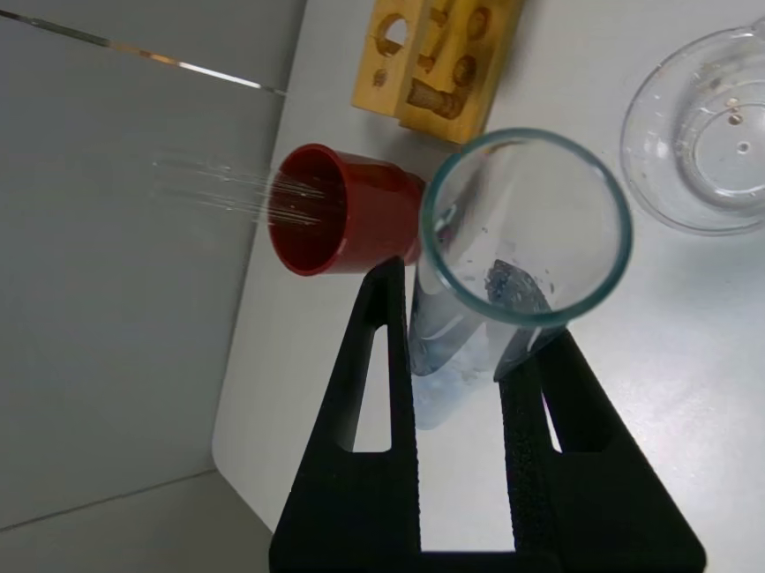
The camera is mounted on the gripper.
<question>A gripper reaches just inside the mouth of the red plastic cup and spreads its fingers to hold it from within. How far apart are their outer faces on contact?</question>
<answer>2.9 inches</answer>
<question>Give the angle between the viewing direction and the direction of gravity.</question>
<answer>44°</answer>
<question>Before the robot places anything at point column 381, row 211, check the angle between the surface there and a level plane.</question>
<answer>84°</answer>
